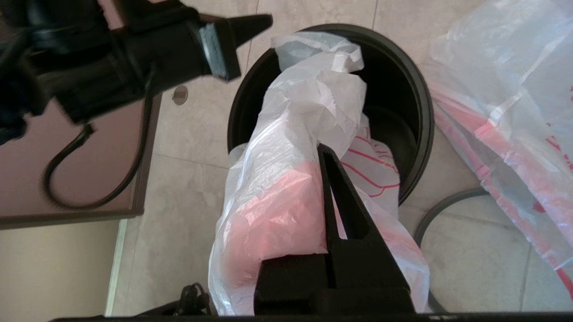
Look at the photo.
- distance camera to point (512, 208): 0.387 metres
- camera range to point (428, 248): 0.509 metres
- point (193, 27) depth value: 0.254 metres
